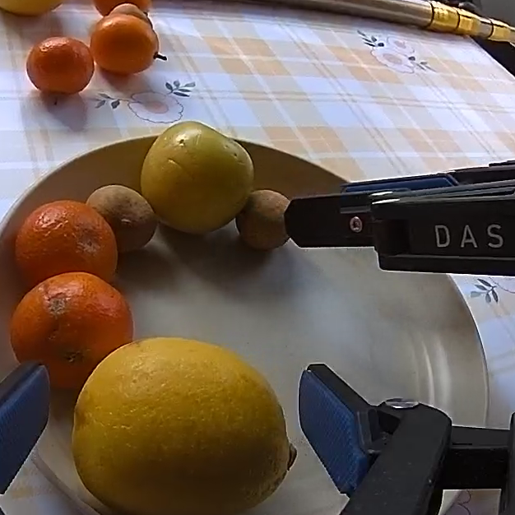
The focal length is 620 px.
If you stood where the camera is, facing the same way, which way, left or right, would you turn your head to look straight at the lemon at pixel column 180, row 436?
left
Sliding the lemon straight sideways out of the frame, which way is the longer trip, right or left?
right
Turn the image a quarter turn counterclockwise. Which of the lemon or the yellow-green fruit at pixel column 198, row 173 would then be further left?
the yellow-green fruit
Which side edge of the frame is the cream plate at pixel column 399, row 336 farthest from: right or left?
left
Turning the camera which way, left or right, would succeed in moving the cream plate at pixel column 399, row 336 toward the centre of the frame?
right
